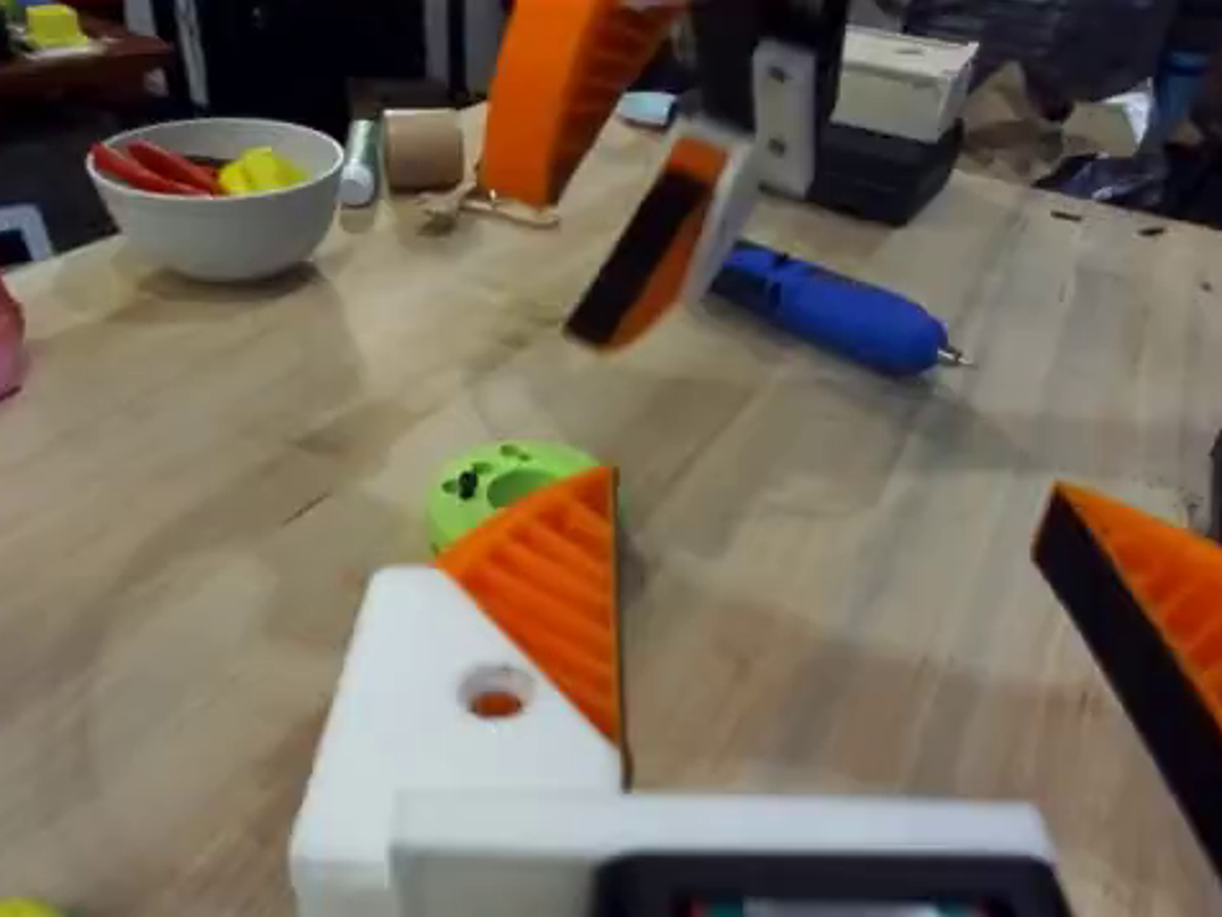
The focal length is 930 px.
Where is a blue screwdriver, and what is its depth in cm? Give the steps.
Position in the image: (833, 311)
Opposite edges: (833, 348), (855, 283)
Apparent size = sqrt((855 - 833)**2 + (348 - 283)**2) = 69 px
Real size ~ 4.2 cm
Distance from the camera = focal length * real size / apparent size = 930 * 4.2 / 69 = 56.6 cm
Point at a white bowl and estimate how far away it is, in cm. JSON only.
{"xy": [219, 236], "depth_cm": 55.4}
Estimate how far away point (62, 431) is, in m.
0.468
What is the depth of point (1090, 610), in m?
0.173
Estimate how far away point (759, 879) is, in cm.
11.1
